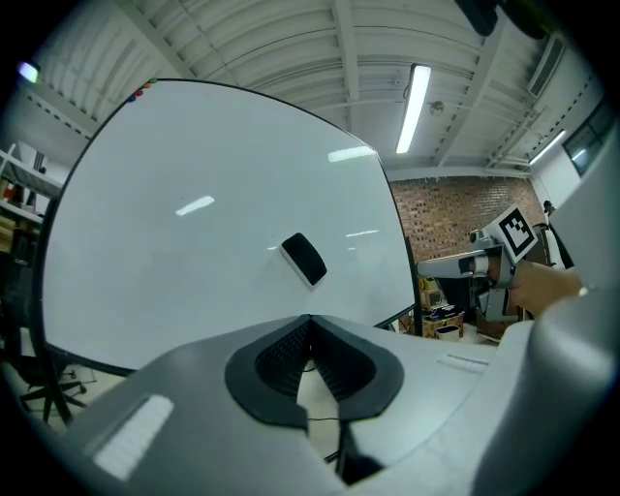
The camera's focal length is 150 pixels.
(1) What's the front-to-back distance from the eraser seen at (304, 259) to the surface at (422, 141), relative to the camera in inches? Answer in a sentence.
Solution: Along the viewing axis, the surface at (422, 141) lies beyond the eraser seen at (304, 259) by 70.8 inches.
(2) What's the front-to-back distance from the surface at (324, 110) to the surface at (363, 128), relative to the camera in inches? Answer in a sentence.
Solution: Along the viewing axis, the surface at (363, 128) lies beyond the surface at (324, 110) by 10.2 inches.
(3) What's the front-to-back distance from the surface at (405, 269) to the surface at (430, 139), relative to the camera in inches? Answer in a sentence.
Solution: Along the viewing axis, the surface at (430, 139) lies beyond the surface at (405, 269) by 55.7 inches.
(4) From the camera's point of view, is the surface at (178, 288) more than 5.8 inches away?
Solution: yes
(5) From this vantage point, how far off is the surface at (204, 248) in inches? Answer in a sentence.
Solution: Measured from the camera, the surface at (204, 248) is 9.3 inches away.
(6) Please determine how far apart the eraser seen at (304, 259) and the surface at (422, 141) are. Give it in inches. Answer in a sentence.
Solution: Taking depth into account, the eraser seen at (304, 259) and the surface at (422, 141) are 139.7 inches apart.
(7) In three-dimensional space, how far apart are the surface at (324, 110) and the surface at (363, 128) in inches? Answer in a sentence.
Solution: The distance from the surface at (324, 110) to the surface at (363, 128) is 29.2 inches.
